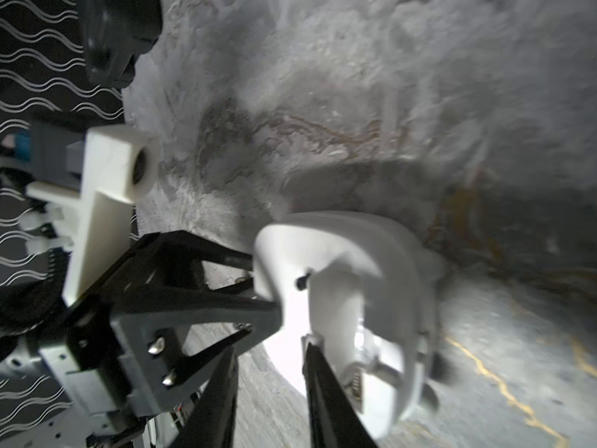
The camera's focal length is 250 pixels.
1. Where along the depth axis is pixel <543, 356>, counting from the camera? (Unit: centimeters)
9.7 cm
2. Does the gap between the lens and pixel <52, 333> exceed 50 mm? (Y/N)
Y
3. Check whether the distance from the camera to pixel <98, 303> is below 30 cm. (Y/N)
Y
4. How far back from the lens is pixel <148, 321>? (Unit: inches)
4.5 in
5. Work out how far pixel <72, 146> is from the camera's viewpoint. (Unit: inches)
4.5 in
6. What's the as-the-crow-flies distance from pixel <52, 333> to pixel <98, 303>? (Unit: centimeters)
2.1 cm
